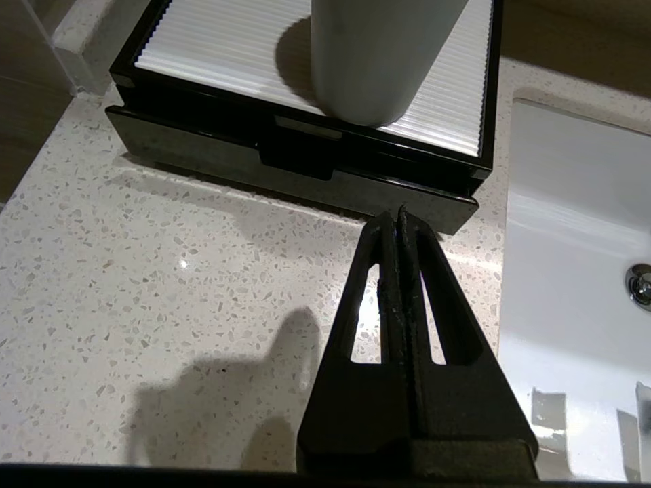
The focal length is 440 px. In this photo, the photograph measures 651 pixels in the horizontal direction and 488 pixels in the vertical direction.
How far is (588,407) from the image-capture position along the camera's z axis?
0.392 m

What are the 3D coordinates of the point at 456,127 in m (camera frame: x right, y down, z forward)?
(0.076, -0.068, 0.251)

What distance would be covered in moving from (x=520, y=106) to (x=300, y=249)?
0.795ft

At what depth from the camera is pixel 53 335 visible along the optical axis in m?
0.251

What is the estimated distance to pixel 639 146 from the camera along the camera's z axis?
0.385 metres

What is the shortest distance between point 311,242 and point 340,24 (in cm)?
13.6

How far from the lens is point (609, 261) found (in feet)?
1.525

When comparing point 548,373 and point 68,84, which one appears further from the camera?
point 548,373

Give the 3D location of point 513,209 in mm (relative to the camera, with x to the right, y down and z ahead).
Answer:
(204, -38, 465)

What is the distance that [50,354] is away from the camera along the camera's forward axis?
247 mm

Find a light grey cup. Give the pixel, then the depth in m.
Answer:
[371, 55], 0.194 m

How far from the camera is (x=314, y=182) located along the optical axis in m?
0.262

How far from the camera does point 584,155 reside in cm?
40.7

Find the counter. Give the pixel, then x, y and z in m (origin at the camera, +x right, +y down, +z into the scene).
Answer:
(127, 270), at (-0.116, 0.016, 0.269)

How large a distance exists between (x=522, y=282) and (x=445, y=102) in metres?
0.259

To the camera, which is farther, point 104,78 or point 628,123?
point 628,123

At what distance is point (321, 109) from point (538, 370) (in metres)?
0.324

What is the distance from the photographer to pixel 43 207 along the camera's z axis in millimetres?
280

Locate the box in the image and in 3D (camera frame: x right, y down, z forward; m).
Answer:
(291, 160), at (-0.019, -0.047, 0.253)
